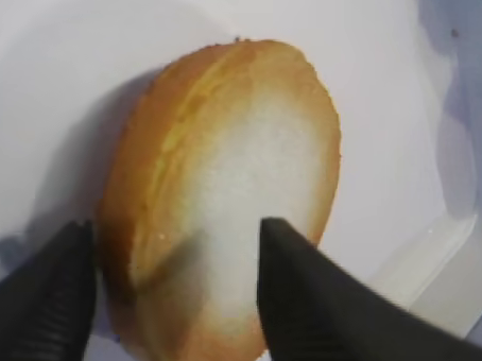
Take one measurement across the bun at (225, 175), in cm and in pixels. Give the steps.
True size ≈ 8.5 cm
Edges: (136, 356), (290, 45)
Apparent size = sqrt((290 - 136)^2 + (356 - 45)^2) = 347 px
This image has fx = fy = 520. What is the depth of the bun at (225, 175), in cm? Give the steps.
Depth = focal length * true size / apparent size = 520 * 8.5 / 347 = 12.7 cm
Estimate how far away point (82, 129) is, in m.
0.131
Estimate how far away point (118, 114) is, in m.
0.136
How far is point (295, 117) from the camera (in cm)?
13.7
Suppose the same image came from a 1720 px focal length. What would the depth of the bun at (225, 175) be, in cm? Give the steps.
Depth = focal length * true size / apparent size = 1720 * 8.5 / 347 = 42.1 cm
